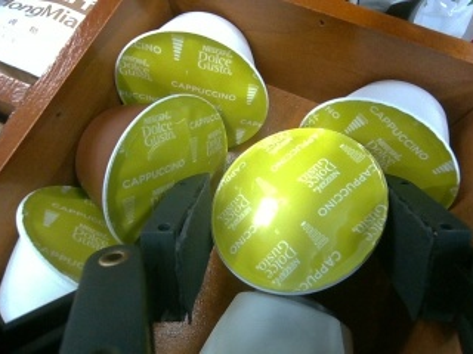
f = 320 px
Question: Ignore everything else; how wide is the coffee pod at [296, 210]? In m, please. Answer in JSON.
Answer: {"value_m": 0.045}

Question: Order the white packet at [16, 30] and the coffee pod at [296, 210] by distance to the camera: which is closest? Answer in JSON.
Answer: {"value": "coffee pod"}

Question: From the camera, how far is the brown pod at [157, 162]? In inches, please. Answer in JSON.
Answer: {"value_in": 3.7}

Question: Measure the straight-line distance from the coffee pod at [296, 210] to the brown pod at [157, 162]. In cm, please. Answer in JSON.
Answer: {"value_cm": 4.4}

